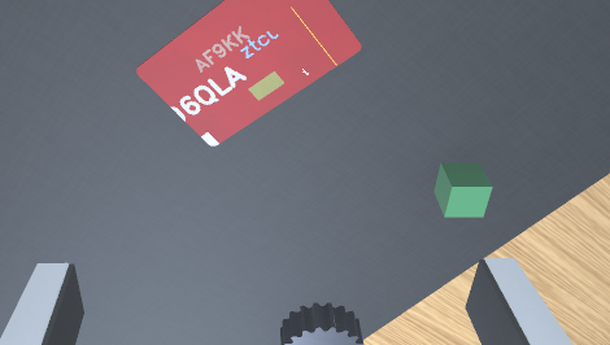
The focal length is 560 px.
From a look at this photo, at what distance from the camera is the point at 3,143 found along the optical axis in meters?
0.259

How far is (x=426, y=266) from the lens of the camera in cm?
33.3

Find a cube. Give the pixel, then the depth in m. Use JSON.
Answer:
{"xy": [462, 190], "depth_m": 0.274}

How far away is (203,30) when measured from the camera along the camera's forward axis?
0.231 meters

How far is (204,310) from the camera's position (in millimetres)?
345

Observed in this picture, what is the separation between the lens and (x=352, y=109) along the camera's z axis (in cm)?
26.3

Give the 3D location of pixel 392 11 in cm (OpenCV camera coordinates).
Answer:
(3.6, -6.7, 23.5)

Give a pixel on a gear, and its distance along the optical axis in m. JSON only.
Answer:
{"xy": [321, 340], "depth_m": 0.340}

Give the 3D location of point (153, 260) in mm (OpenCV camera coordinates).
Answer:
(-86, 49, 315)

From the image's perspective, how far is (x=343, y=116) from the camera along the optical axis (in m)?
0.265

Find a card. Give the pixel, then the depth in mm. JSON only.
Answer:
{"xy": [251, 52], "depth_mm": 240}

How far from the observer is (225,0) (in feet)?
0.736

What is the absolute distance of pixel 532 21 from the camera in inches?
9.59
